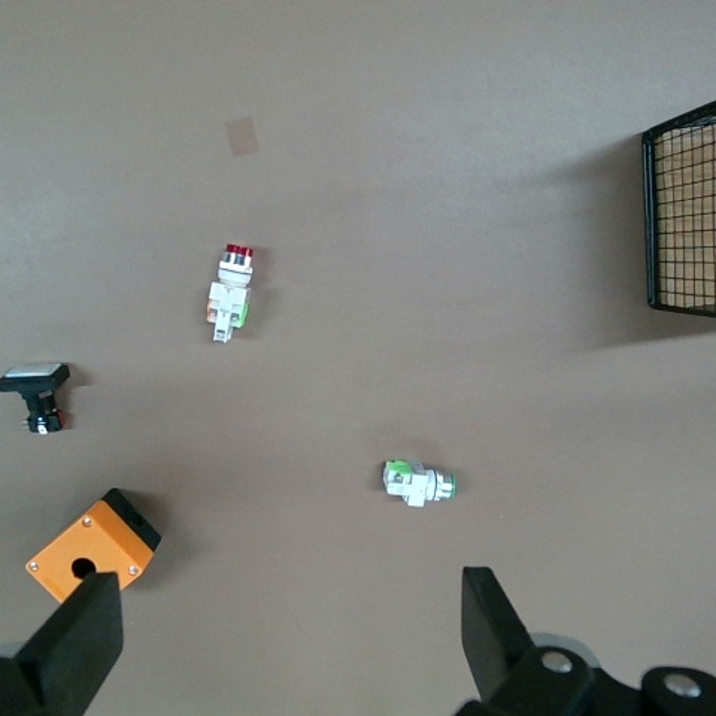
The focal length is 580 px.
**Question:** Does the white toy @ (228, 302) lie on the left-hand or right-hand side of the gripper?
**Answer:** left

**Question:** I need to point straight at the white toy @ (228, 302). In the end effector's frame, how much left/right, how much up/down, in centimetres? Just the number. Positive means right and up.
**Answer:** [-7.6, 8.6]

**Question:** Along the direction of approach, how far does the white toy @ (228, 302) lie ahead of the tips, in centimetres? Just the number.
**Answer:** 33.0

